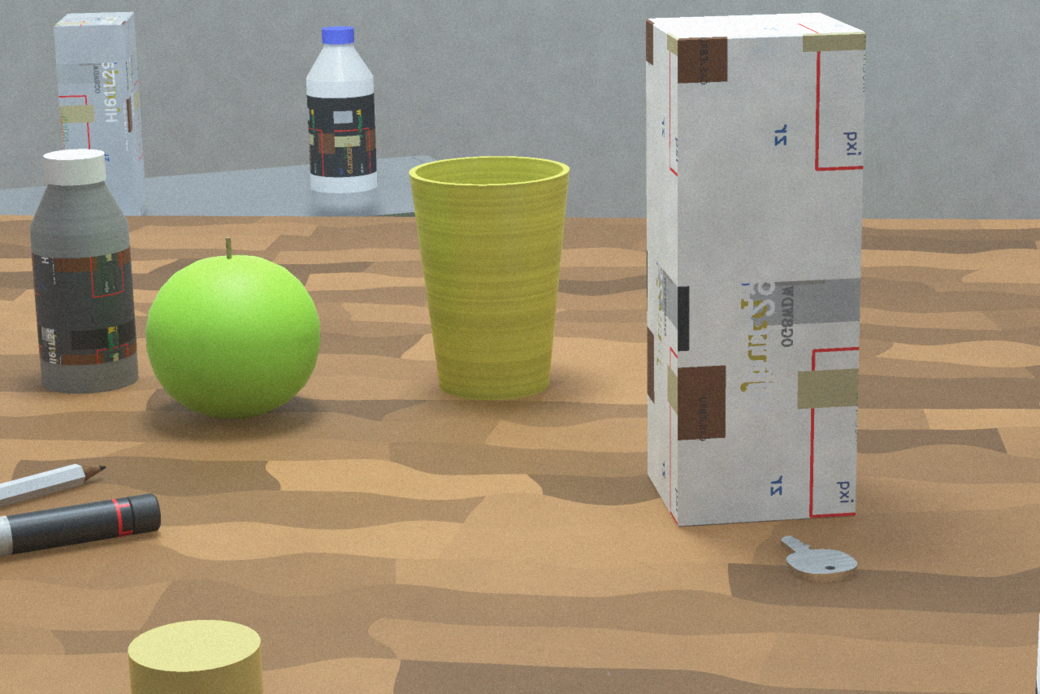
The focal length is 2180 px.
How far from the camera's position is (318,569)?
0.851 metres

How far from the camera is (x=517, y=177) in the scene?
1104 millimetres

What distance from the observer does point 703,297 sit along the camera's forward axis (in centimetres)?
86.5

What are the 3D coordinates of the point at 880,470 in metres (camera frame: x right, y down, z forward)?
(0.158, 0.054, 0.956)

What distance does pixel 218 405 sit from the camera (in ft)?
3.357

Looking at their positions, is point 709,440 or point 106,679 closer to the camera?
point 106,679

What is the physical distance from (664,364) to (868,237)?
54.8cm

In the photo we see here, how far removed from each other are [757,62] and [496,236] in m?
0.231

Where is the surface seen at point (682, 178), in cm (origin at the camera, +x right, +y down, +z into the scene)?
(6.3, -6.6, 85.1)

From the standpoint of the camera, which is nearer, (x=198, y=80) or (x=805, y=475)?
(x=805, y=475)

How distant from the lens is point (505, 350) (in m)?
1.064

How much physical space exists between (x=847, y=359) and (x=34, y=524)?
33.3cm

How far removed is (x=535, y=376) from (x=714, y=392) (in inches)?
8.42

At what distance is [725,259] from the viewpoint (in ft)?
2.829

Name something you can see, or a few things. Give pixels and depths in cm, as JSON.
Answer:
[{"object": "cup", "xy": [491, 270], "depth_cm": 104.8}, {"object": "box", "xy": [754, 265], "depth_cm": 86.4}]

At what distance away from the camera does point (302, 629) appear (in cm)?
79.2

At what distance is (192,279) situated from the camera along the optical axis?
40.26 inches

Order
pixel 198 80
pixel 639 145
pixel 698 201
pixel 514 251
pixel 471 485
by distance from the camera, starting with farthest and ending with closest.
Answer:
pixel 198 80 > pixel 639 145 > pixel 514 251 > pixel 471 485 > pixel 698 201
